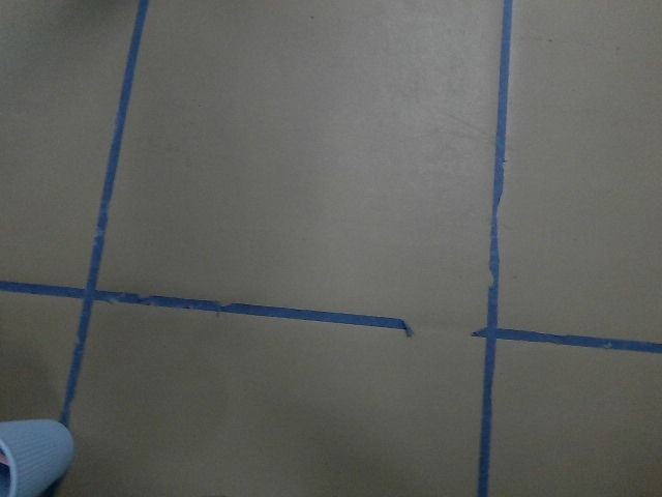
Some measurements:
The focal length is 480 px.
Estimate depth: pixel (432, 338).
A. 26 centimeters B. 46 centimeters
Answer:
B
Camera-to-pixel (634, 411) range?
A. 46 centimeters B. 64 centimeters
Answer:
A
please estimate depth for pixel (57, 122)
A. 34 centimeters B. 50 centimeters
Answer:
B
